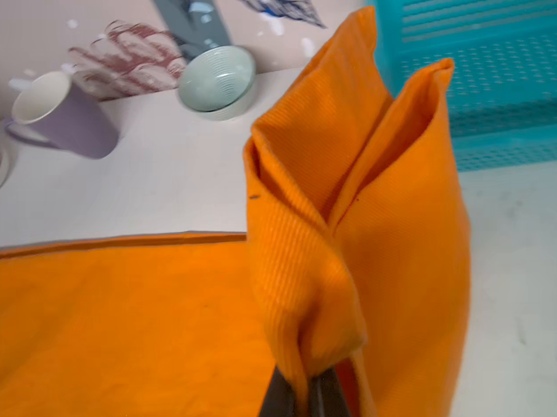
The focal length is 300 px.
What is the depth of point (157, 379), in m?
0.31
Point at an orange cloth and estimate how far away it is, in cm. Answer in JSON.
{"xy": [82, 351], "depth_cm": 33.3}
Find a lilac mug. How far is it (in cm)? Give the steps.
Position in the image: (67, 114)
Edge pixels: (57, 148), (72, 81)
Apparent size = √((72 − 57)² + (148 − 81)²) = 69 px
Actual size ≈ 9.4 cm
Depth = focal length × actual size ÷ apparent size = 300 × 9.4 ÷ 69 = 40.9 cm
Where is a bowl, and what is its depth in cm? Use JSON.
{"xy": [217, 79], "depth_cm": 45.5}
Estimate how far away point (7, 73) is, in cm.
49.4
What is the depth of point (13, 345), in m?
0.35
